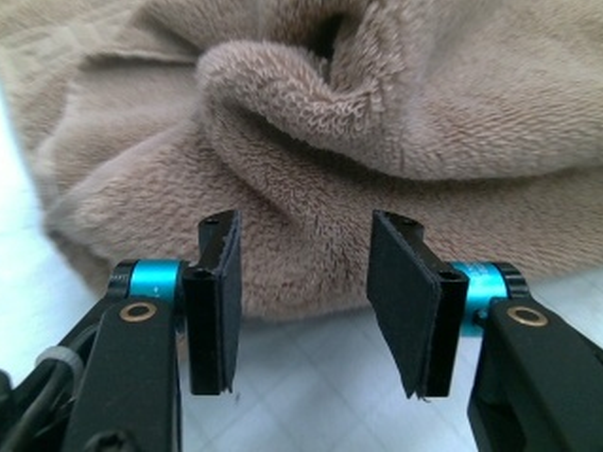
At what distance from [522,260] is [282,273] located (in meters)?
0.079

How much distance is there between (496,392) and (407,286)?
0.023 meters

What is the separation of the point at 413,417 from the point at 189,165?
98 millimetres

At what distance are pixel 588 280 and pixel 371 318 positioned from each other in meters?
0.081

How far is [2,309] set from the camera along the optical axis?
0.128 meters

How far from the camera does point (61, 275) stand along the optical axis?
13.7 centimetres

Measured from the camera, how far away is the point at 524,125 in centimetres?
11.5

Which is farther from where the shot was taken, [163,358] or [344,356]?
[344,356]

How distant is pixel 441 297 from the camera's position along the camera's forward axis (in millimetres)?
73

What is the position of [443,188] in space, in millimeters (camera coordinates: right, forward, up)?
(44, 132, 12)

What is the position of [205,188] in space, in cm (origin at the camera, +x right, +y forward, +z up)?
(-2.6, 10.9, 1.0)

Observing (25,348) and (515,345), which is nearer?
(515,345)

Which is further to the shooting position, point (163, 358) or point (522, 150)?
point (522, 150)

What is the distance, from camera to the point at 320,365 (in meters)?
0.129

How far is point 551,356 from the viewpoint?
0.212 ft

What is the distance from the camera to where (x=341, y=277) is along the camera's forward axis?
113 mm

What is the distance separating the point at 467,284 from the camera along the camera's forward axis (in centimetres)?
7.3

